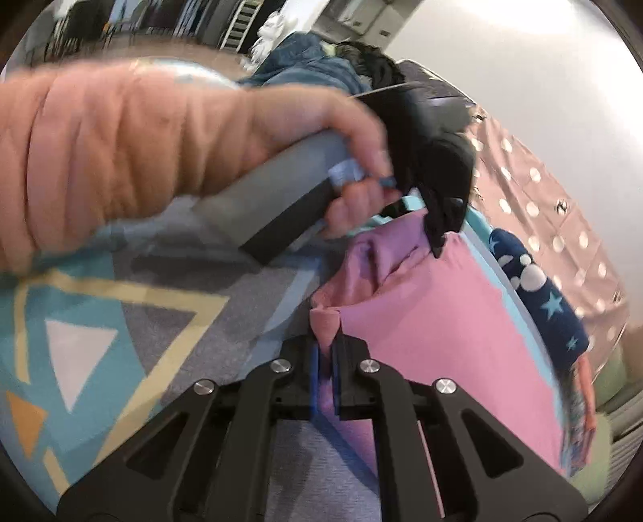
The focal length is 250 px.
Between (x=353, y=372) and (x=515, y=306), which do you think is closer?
(x=353, y=372)

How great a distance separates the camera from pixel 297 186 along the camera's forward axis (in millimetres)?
101

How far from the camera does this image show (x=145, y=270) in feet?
0.326

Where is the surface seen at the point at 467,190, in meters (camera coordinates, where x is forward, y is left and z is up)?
(0.131, -0.090, 0.040)

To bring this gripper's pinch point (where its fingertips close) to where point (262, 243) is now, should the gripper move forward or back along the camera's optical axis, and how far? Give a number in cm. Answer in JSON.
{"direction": "back", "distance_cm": 3.3}

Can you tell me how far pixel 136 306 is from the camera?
85 millimetres

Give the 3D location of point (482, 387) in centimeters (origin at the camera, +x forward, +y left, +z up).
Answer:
(13.8, -12.1, -10.1)

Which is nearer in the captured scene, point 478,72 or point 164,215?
point 164,215

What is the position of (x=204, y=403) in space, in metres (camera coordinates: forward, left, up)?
(0.058, 0.035, -0.044)

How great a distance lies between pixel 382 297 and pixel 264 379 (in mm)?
92

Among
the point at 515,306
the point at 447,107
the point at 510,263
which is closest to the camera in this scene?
the point at 447,107

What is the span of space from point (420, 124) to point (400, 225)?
0.092m

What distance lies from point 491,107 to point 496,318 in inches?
51.52

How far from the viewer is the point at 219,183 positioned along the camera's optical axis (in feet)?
0.311

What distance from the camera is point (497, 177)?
32.91 inches

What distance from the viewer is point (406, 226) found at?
187 mm

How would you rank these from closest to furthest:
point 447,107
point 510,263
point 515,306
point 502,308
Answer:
point 447,107
point 502,308
point 515,306
point 510,263

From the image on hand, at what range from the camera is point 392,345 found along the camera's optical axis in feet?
0.422

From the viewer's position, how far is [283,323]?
0.116 m

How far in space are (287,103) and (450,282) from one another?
0.621 ft

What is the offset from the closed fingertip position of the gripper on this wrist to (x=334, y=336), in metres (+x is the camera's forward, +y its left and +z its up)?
(-0.028, -0.004, 0.001)

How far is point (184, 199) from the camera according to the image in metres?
0.149

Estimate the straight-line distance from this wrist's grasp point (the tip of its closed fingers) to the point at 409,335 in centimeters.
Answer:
5.4

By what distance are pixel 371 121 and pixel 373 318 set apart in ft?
0.341

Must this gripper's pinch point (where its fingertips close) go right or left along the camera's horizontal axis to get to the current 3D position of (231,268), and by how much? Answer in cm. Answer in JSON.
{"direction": "left", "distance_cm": 4.9}

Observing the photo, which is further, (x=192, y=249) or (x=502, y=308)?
(x=502, y=308)

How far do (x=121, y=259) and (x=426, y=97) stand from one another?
17.7 cm
